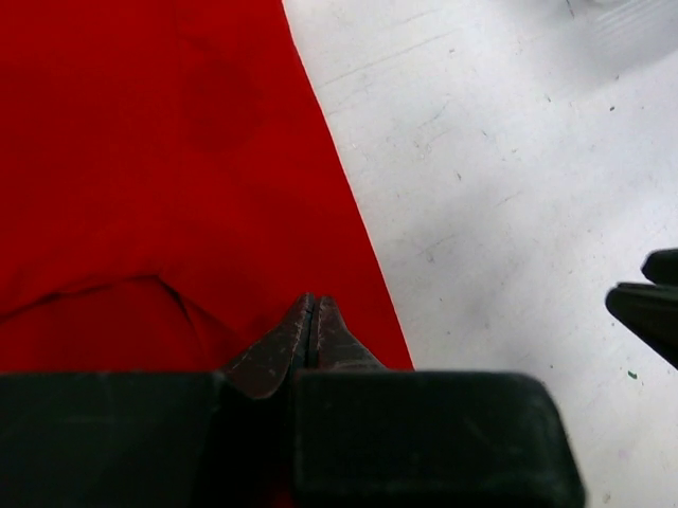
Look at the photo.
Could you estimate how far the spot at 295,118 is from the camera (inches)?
7 inches
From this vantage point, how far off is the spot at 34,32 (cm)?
16 centimeters
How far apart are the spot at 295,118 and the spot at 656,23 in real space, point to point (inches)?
11 inches
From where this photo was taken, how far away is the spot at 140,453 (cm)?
3 centimeters
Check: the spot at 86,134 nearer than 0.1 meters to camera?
No
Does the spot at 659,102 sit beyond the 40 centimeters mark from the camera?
No
